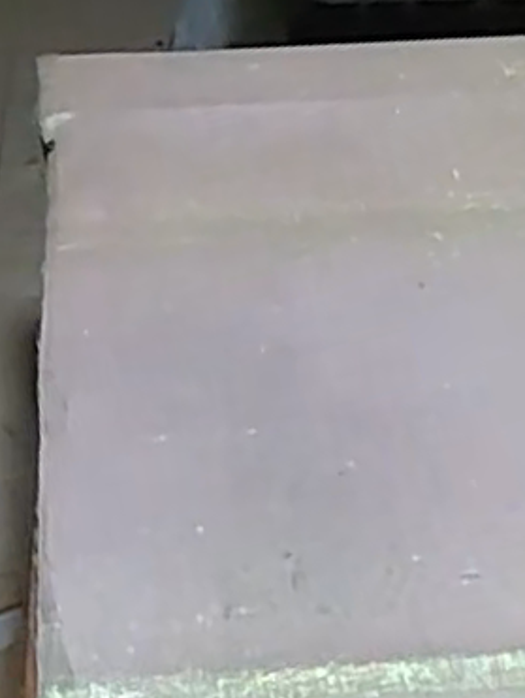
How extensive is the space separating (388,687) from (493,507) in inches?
4.39

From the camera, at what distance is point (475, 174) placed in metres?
0.748

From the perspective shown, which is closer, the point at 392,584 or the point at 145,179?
the point at 392,584

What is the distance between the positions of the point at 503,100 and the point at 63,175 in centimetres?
28.5

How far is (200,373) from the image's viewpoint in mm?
663

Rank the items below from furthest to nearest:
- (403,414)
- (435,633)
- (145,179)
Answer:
(145,179)
(403,414)
(435,633)

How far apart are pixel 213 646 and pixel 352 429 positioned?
0.139 m

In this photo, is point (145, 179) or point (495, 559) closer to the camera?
point (495, 559)

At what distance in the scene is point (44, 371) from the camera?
64.5 cm

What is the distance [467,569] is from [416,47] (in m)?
0.381

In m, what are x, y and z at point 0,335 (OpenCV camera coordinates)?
(-0.347, -0.018, 1.593)

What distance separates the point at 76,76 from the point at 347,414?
308 millimetres

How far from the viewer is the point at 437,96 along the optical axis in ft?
2.591

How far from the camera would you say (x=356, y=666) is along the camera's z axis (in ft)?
1.871

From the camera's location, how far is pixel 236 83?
0.795 metres

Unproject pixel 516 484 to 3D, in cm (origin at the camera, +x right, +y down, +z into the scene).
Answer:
(12.9, 6.8, 63.4)

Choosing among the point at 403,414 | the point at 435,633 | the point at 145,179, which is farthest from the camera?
the point at 145,179

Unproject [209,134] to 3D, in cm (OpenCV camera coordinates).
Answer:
(-3.4, -13.9, 77.7)

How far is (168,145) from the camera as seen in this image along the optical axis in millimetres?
771

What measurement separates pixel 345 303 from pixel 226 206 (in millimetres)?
106

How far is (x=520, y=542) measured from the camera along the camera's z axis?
2.011 ft

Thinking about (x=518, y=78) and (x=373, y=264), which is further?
(x=518, y=78)

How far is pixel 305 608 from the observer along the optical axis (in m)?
0.590
